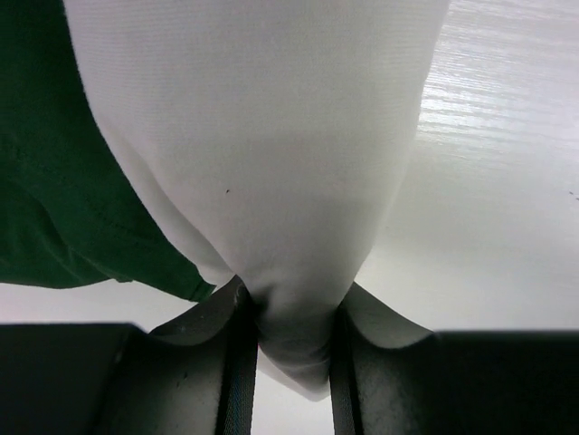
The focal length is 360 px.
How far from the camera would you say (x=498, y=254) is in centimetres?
17.1

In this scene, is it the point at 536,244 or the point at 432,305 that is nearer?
the point at 536,244

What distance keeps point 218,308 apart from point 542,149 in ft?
0.458

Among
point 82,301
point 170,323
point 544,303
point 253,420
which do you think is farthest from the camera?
point 253,420

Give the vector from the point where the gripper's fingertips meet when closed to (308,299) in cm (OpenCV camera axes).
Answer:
(0.6, 0.4, -4.9)

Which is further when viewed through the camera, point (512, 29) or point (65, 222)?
point (65, 222)

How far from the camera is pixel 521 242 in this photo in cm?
16.6

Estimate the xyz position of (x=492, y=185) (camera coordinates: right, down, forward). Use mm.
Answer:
(85, -15, 151)

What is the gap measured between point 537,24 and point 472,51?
0.021 metres

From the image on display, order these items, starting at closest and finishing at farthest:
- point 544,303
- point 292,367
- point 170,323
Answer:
point 170,323
point 292,367
point 544,303

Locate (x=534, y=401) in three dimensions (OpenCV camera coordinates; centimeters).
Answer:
(2.1, 1.6, 3.0)

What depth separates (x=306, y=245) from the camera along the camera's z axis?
96 millimetres

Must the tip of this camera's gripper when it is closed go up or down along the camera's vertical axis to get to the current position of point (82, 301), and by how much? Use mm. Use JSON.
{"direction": "down", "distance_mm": 30}

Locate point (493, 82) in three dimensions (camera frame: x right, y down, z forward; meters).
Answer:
(0.073, -0.051, 0.129)

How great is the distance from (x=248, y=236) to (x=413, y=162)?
87 mm

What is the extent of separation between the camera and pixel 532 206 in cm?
15.5

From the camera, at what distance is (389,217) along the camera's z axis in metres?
0.165

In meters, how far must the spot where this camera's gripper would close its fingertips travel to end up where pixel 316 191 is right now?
0.062

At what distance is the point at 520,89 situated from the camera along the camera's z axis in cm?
13.0

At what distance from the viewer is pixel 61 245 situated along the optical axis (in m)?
0.174

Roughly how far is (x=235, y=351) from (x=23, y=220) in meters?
0.152

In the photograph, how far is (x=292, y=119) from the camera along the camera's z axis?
8.7 centimetres

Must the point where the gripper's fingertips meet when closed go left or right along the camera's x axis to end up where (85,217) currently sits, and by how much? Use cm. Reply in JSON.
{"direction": "left", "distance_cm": 9.3}

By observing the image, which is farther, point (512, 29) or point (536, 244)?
point (536, 244)

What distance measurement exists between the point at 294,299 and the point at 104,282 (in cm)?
14.7

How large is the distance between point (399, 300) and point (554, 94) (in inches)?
4.59

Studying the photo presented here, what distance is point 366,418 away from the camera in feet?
0.211
